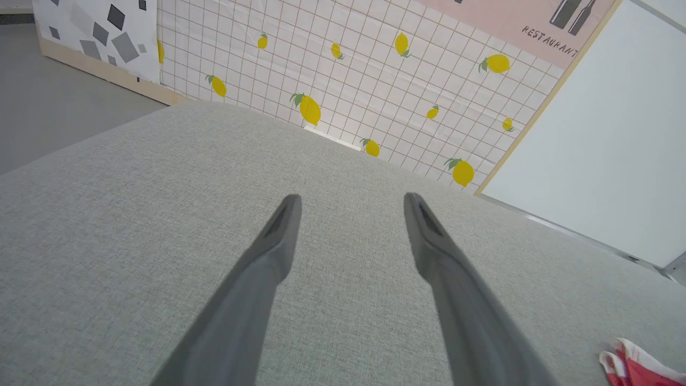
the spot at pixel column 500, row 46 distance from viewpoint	73 centimetres
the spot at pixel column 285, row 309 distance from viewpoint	18 centimetres
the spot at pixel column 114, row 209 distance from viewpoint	20 centimetres
